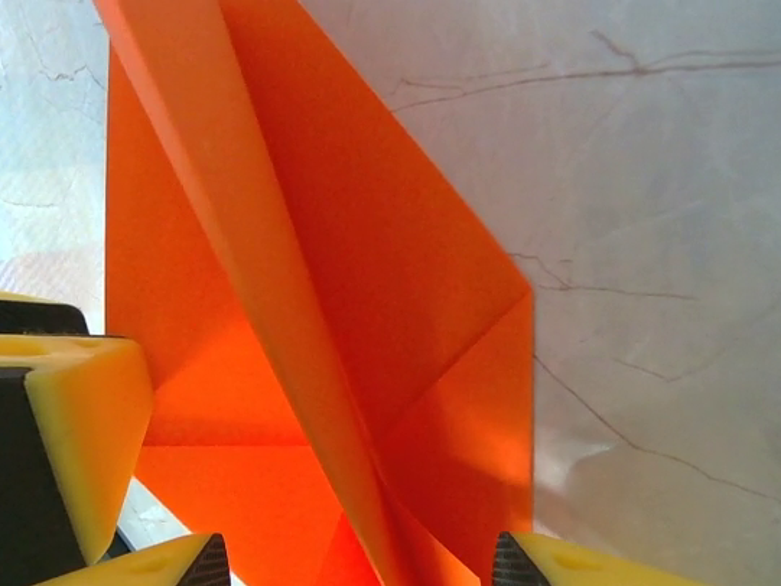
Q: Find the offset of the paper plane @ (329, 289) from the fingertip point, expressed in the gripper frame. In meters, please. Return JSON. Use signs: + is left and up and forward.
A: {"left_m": 0.006, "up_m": 0.035, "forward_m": 0.034}
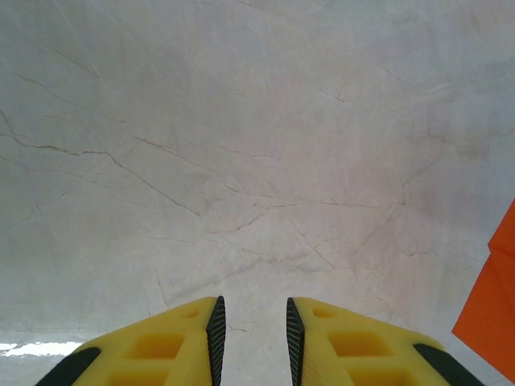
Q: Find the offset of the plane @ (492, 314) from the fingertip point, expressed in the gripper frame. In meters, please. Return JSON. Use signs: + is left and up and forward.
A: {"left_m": -0.218, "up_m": -0.151, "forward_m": 0.139}
